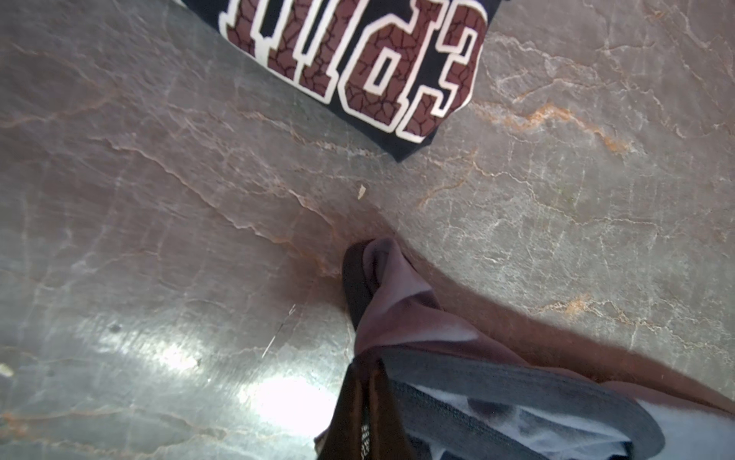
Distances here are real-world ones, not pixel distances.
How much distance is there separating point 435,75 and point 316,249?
3.24 inches

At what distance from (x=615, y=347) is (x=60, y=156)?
31.0 cm

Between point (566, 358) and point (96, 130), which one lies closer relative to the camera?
point (96, 130)

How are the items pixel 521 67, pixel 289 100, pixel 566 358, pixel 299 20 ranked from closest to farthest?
pixel 299 20 < pixel 289 100 < pixel 521 67 < pixel 566 358

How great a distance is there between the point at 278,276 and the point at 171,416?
0.218 feet

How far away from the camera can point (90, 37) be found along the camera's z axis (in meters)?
0.092

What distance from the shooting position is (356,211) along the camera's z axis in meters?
0.122

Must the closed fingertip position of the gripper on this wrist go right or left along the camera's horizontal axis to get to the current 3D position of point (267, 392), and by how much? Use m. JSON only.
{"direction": "left", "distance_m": 0.043}

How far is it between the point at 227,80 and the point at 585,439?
273 millimetres

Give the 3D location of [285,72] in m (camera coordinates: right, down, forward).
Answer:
(-0.030, -0.054, 0.096)

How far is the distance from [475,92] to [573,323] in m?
0.147

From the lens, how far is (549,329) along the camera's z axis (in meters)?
0.159

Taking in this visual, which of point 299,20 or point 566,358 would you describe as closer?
point 299,20

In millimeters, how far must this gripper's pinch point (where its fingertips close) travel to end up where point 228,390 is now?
62

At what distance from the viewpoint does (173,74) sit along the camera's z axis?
99mm

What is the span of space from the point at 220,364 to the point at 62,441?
0.057 m

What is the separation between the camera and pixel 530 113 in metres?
0.146

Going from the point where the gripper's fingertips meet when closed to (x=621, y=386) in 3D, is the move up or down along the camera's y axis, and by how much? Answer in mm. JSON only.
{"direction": "down", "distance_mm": 51}

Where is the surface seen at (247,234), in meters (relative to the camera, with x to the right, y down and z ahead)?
(-0.050, 0.003, 0.110)

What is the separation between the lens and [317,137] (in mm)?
115

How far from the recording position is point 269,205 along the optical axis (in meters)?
0.111

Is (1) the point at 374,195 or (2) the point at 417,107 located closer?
(2) the point at 417,107

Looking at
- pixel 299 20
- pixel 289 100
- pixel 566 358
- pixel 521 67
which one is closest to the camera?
pixel 299 20

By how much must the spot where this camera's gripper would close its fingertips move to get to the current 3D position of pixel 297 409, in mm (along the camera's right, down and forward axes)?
(-30, 27, 25)

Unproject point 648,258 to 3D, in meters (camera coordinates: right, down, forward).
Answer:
(0.200, 0.020, 0.181)

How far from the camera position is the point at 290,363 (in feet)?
0.384

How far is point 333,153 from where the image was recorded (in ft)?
0.385
